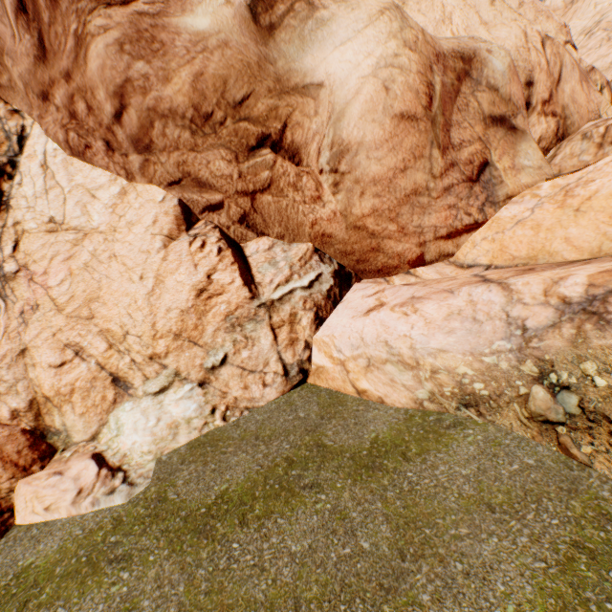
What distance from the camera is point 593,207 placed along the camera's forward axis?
23.3 ft

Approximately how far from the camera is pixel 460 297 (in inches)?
285

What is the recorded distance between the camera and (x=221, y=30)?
809cm

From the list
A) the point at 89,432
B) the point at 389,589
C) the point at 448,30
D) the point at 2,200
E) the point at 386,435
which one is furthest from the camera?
the point at 448,30

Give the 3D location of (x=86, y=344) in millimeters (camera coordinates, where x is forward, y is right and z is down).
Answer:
(7664, -5497, 970)

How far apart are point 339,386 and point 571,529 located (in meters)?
4.66

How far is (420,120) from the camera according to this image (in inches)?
316

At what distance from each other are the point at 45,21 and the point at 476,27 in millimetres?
14112

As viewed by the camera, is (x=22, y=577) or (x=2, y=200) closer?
(x=22, y=577)

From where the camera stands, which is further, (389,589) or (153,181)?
(153,181)

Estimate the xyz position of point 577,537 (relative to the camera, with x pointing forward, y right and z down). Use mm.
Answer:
(3912, 3466, 2965)

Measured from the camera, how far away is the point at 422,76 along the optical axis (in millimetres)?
7949

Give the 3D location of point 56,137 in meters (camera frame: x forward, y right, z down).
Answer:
(9.29, -7.56, -5.12)

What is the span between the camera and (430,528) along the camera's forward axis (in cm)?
444

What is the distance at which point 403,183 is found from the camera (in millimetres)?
8602

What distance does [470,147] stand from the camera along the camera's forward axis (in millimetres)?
9055

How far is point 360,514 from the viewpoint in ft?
15.6

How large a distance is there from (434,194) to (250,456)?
27.2 feet

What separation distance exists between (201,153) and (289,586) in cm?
966

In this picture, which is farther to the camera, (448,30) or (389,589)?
(448,30)

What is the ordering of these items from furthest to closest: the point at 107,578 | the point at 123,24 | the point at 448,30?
the point at 448,30, the point at 123,24, the point at 107,578

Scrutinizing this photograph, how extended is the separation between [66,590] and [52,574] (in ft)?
1.55

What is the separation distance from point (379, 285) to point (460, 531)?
6357mm
